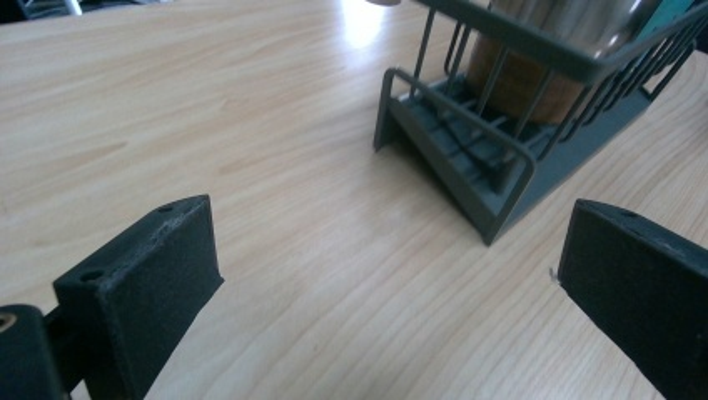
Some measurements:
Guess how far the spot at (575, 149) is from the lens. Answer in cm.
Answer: Depth: 23.4 cm.
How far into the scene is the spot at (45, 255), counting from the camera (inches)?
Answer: About 6.5 in from the camera.
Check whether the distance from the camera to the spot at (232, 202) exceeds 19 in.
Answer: No.
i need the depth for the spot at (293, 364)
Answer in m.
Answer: It's 0.146 m away.
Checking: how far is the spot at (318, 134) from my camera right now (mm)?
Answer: Maybe 244 mm.
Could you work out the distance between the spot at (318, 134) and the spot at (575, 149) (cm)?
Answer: About 16.8 cm, straight-line.
